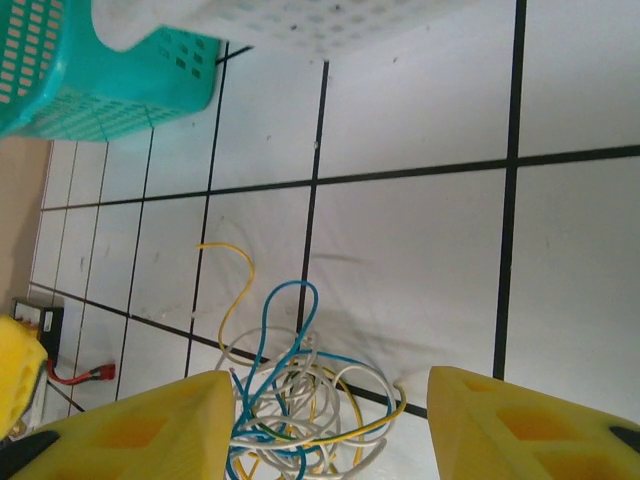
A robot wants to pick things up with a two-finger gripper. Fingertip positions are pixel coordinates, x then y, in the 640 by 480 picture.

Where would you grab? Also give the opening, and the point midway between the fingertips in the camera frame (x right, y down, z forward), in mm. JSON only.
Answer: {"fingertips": [[364, 387], [394, 459]], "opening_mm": 29, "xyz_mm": [25, 74, 162]}

